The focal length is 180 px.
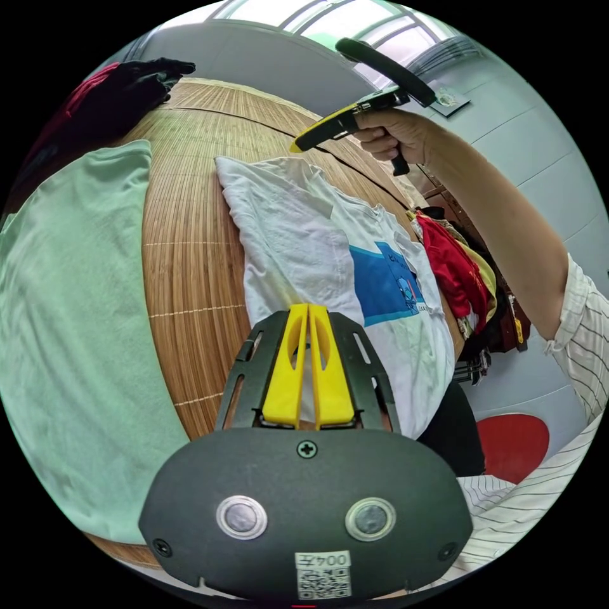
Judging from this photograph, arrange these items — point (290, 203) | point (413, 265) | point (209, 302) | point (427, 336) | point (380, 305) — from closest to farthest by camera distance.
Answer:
point (209, 302) < point (290, 203) < point (380, 305) < point (427, 336) < point (413, 265)

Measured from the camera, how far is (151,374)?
10.1cm

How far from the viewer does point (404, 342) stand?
30.9 cm

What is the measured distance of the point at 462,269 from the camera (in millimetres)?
591

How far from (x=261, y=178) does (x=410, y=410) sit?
44.3cm

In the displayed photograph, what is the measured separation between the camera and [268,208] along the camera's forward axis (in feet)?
0.742

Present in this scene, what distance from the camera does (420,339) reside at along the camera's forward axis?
349mm

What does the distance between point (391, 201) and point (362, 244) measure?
0.600 meters

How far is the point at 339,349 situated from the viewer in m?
0.088

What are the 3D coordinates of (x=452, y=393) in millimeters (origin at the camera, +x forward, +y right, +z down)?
(401, 451, 257)

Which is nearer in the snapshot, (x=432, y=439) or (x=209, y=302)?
(x=209, y=302)

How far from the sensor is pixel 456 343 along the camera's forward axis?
1.847ft

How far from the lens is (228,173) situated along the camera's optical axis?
0.197 metres

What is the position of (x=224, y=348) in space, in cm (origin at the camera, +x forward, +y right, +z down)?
(14.9, -7.2, 3.5)

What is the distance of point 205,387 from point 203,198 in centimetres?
22.4

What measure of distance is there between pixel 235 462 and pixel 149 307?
0.150 metres

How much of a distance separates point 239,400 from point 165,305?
12.5cm

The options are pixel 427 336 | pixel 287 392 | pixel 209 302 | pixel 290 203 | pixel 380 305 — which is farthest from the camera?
pixel 427 336

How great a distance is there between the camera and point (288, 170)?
291 mm

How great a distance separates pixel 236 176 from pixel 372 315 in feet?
0.991

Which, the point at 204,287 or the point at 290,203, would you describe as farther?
the point at 290,203

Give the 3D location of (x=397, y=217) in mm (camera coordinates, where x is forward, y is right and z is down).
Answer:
(652, 395, -397)

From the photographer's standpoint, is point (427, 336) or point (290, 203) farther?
point (427, 336)
